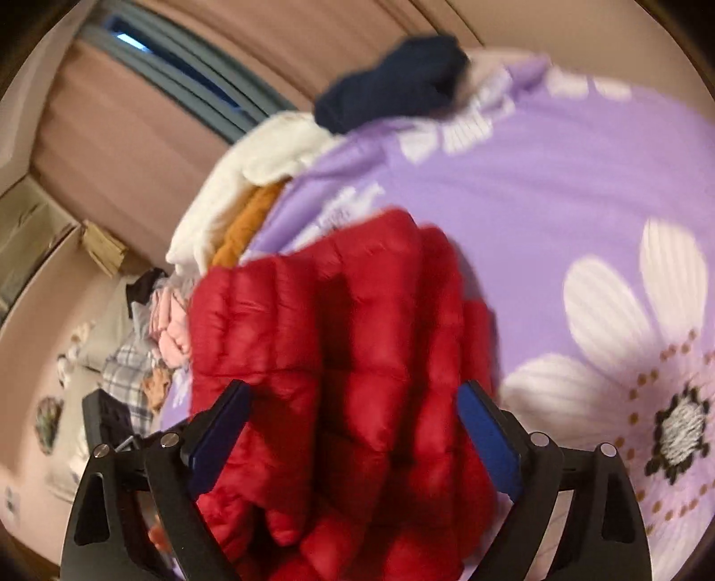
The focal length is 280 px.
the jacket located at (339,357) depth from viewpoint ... 0.141 metres
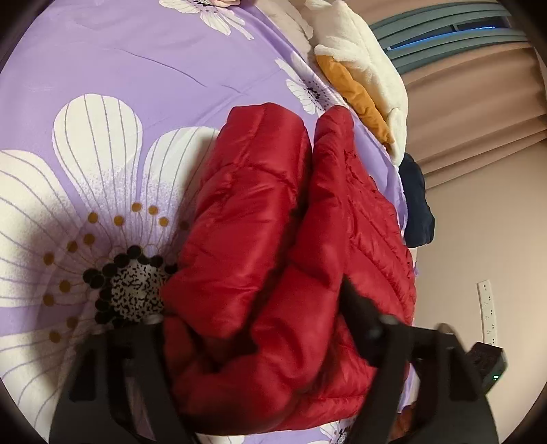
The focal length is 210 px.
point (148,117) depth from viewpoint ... 0.112 metres
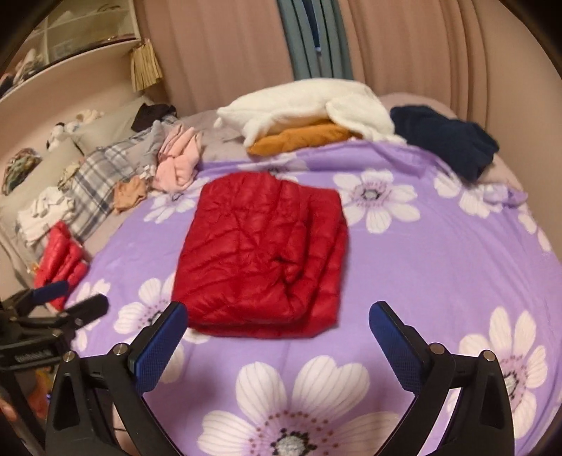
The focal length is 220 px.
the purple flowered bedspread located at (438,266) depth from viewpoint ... 0.238 metres
